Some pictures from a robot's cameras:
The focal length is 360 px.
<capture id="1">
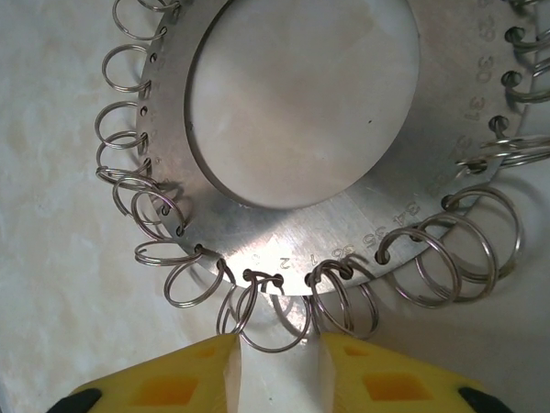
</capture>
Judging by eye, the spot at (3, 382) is 19.1cm from the camera.
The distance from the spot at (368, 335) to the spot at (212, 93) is 10.2cm.
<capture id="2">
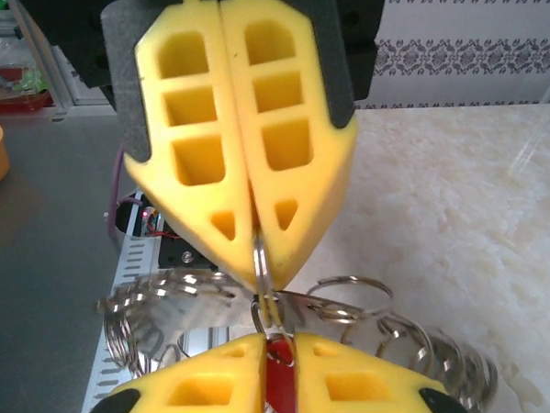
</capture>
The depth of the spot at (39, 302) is 38.9cm.
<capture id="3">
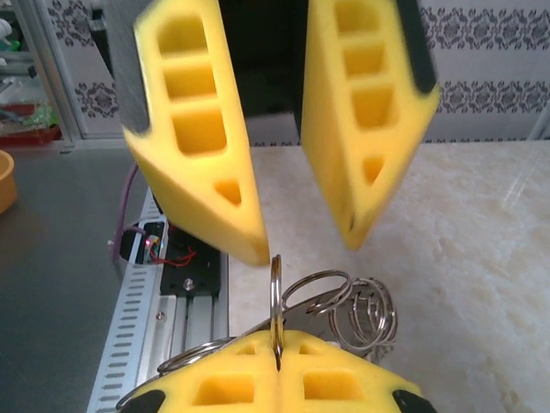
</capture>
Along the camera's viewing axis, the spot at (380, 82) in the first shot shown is 10.8cm out.
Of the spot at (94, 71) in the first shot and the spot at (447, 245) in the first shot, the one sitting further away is the spot at (94, 71) in the first shot.
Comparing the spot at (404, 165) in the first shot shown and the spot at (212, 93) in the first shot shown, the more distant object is the spot at (212, 93) in the first shot shown.
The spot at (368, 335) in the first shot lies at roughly 10.2cm from the camera.
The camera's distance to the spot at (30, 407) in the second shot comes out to 31.5cm.
